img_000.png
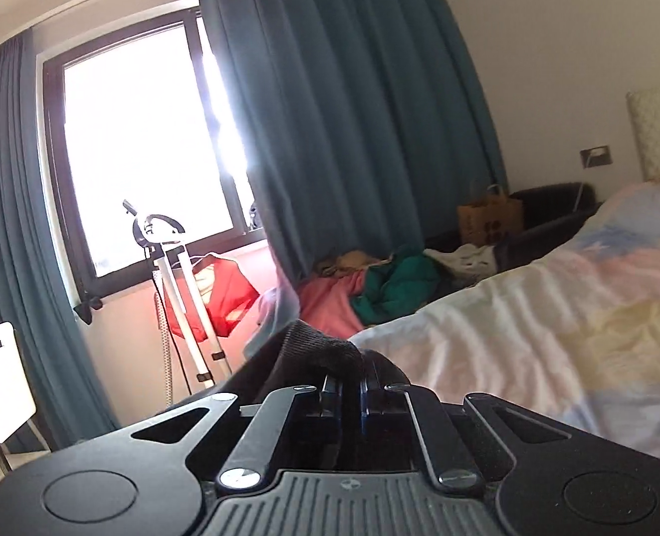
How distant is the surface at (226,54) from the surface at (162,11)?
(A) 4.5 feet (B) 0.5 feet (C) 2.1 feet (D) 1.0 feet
(C)
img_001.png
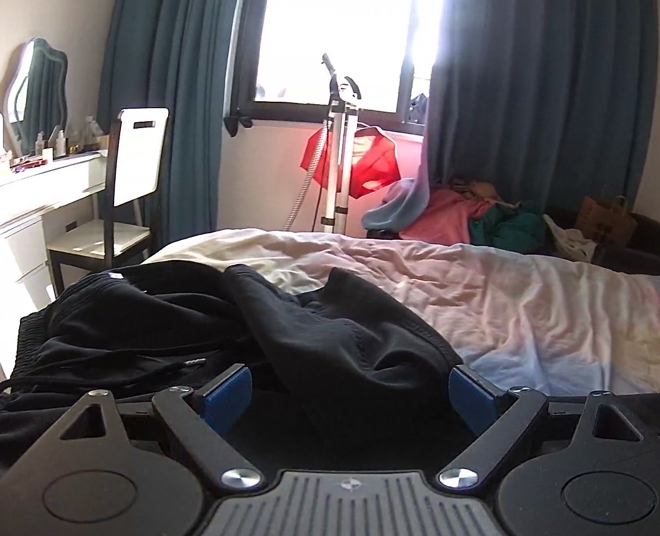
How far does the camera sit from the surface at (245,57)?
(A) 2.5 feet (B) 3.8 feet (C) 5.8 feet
(C)
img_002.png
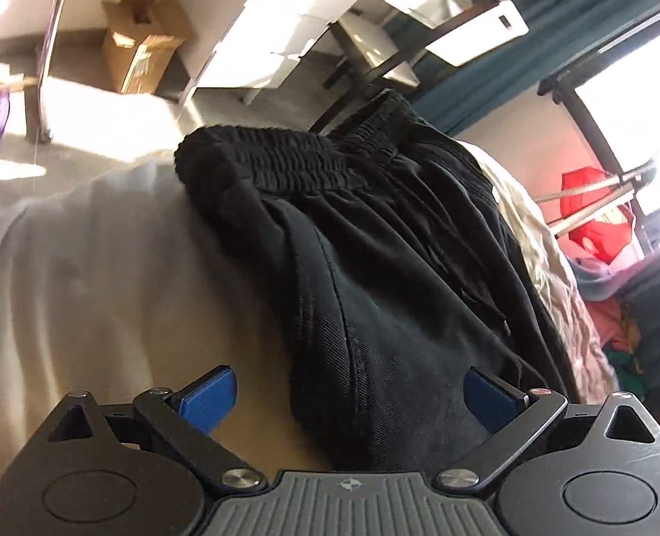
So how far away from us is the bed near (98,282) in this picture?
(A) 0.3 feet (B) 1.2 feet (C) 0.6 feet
(C)
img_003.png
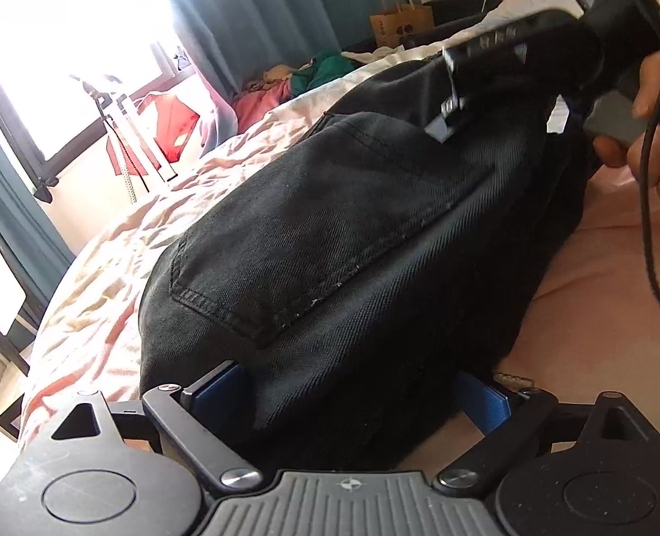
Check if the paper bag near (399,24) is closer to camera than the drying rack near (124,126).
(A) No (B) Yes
(A)
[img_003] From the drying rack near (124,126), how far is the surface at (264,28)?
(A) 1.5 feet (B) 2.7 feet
(B)
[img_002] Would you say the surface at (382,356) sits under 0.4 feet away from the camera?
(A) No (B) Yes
(A)
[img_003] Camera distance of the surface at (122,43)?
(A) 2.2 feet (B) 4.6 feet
(B)
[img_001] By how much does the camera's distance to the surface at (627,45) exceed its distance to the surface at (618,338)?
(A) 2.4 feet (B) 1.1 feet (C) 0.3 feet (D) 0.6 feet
(A)
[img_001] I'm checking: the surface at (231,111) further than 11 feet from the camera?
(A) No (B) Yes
(A)
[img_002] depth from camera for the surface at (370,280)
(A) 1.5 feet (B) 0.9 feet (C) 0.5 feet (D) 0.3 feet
(B)
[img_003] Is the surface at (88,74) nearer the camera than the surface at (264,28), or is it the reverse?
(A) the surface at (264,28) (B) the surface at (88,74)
(B)
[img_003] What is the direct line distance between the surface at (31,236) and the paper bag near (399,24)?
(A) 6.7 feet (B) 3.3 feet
(A)
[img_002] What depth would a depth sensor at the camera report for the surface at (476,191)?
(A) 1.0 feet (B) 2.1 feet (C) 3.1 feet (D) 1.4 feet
(D)
